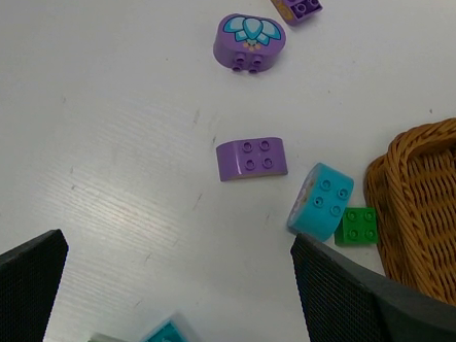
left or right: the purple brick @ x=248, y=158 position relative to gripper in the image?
right
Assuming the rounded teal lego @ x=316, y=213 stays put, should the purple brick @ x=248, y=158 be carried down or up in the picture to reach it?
down
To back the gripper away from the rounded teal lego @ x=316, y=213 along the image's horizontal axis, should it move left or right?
left
